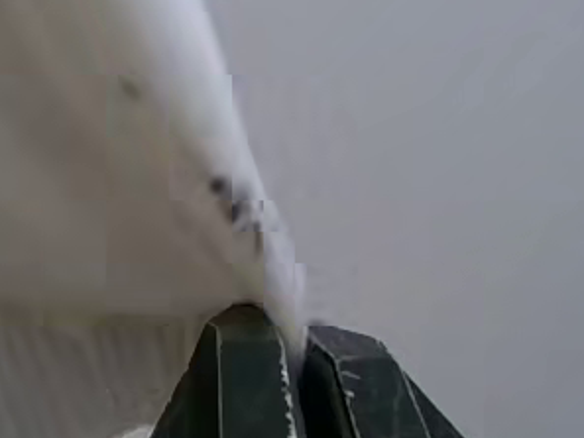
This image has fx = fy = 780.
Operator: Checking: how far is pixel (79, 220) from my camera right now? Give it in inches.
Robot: Around 3.7 inches.
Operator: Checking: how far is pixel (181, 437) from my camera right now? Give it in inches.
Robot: Around 2.7 inches.
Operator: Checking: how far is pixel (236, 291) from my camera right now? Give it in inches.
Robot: Around 3.2 inches.
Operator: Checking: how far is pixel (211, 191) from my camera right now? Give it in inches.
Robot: Around 3.1 inches.
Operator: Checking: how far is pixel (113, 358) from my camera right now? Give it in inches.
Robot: Around 4.1 inches.
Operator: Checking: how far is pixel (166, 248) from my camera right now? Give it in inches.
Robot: Around 3.5 inches.
